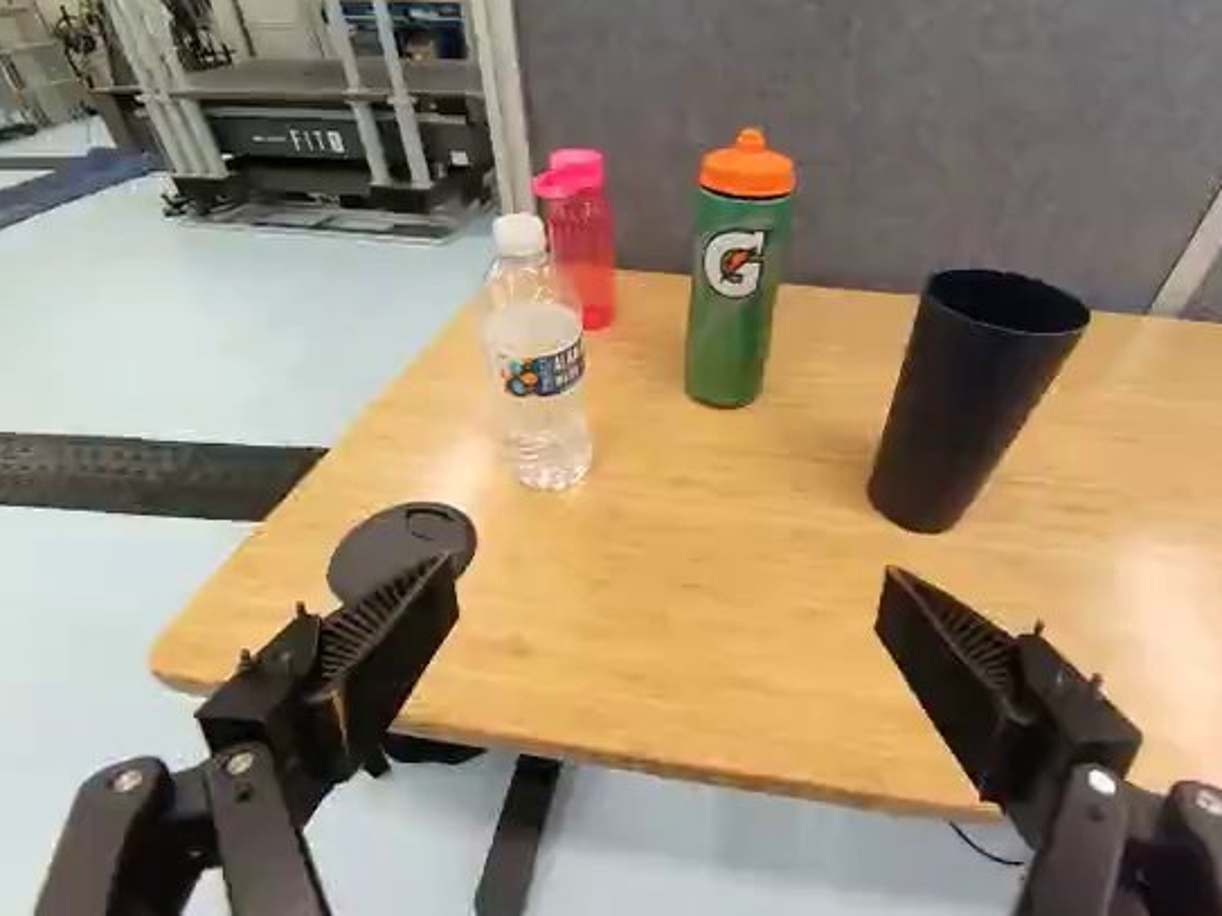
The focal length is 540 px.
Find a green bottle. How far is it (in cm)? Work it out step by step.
Position in the image: (732, 311)
Opposite edges: (729, 409), (750, 128)
Apparent size = √((750 - 729)² + (409 - 128)²) = 282 px
True size ≈ 21.9 cm
Distance from the camera = focal length · true size / apparent size = 540 · 21.9 / 282 = 41.9 cm
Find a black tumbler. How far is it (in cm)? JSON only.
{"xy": [966, 408], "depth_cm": 31.2}
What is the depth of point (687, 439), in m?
0.461
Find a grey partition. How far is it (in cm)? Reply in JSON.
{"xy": [827, 93], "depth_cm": 59.4}
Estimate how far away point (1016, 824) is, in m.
0.114
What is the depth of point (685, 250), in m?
0.727
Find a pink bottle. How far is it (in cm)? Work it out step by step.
Position in the image: (583, 250)
Opposite edges: (565, 149), (590, 329)
Apparent size = √((590 - 565)² + (329 - 149)²) = 182 px
True size ≈ 17.4 cm
Distance from the camera = focal length · true size / apparent size = 540 · 17.4 / 182 = 51.6 cm
